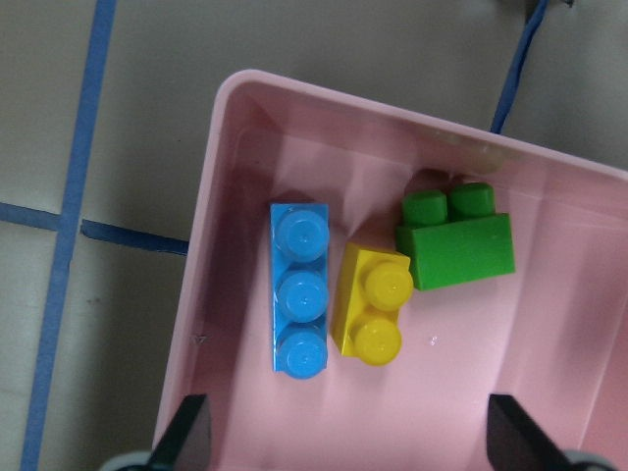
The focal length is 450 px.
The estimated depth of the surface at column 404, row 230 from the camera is 0.279 m.
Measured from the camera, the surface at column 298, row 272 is 0.249 m away.
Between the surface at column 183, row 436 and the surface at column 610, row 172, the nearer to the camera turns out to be the surface at column 183, row 436.
